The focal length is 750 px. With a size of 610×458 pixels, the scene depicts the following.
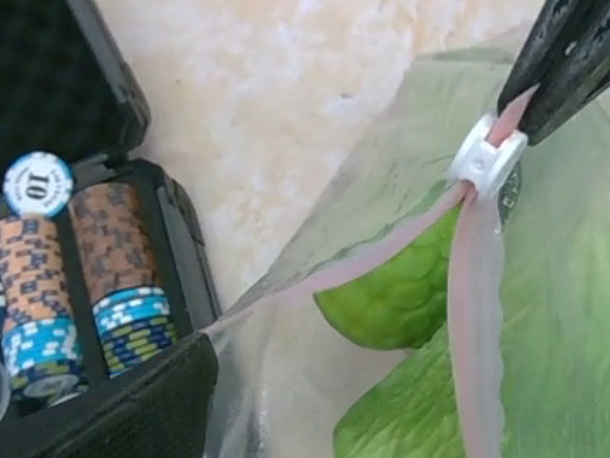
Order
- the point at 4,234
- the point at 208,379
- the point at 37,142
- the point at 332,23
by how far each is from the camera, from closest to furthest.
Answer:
1. the point at 208,379
2. the point at 4,234
3. the point at 37,142
4. the point at 332,23

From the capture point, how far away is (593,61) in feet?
0.448

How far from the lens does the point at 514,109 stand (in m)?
0.146

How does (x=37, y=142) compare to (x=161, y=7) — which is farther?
(x=161, y=7)

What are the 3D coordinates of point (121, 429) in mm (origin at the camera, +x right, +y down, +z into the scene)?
(-25, 28, 110)

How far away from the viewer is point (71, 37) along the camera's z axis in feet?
1.558

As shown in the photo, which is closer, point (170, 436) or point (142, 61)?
point (170, 436)

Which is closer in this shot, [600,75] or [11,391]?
[600,75]

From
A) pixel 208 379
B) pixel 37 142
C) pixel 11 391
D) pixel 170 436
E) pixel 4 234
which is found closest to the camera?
pixel 170 436

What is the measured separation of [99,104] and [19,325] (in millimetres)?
142

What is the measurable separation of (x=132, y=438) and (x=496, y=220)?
74 mm

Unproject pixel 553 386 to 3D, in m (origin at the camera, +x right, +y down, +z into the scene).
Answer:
(0.071, 0.045, 0.204)

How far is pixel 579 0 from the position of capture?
0.430 ft

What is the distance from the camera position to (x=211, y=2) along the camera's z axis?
57.2cm

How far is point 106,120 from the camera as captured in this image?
48.6 cm

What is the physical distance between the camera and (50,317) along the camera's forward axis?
0.433 metres

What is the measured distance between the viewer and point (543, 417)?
201 mm

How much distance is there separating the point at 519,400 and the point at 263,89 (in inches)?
14.75

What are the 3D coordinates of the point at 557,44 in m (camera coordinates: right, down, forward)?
(0.048, -0.036, 0.139)

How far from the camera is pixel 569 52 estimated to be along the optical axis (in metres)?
0.138

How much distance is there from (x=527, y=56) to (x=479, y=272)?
44 millimetres

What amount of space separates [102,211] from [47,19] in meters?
0.122

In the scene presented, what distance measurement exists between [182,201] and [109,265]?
0.069 metres
